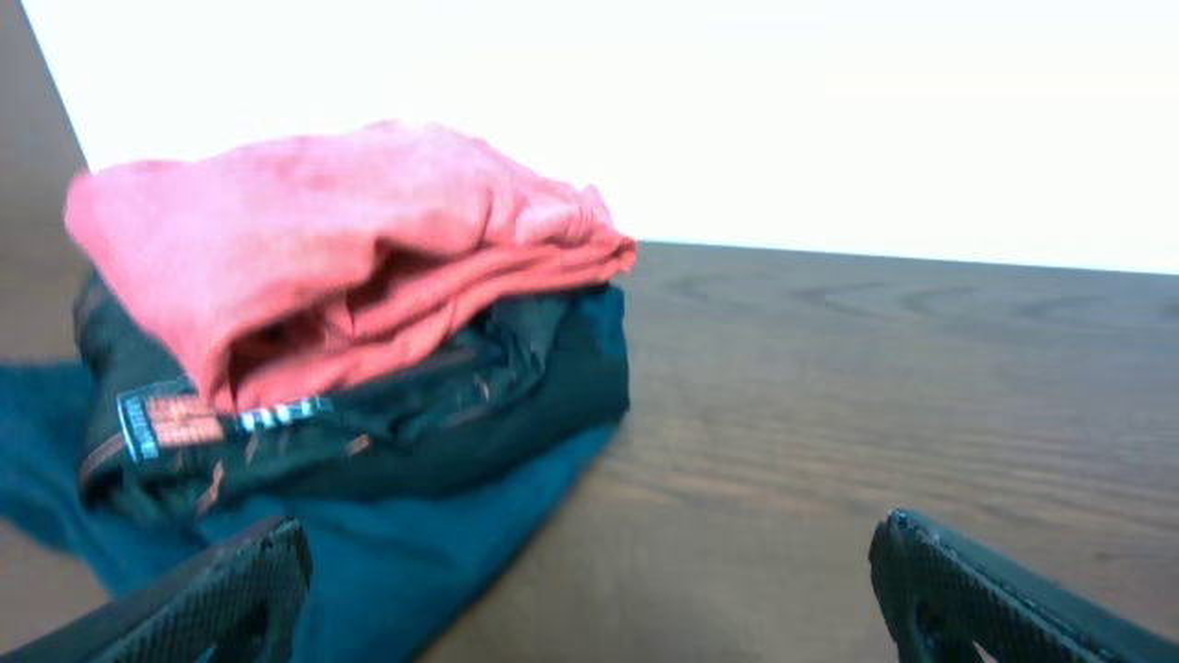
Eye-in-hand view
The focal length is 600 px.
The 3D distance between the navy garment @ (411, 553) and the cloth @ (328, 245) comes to 12 centimeters.
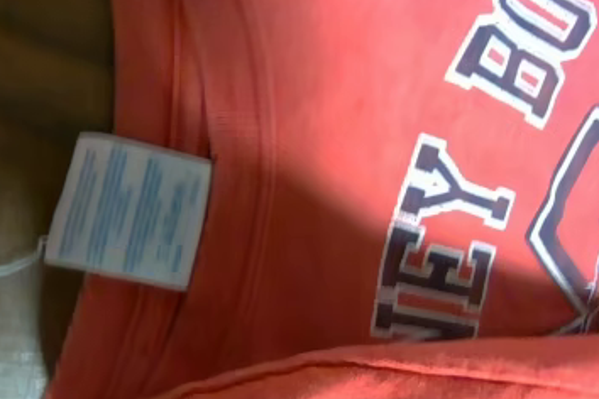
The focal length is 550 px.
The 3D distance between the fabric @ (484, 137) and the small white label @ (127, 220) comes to 11 centimeters.
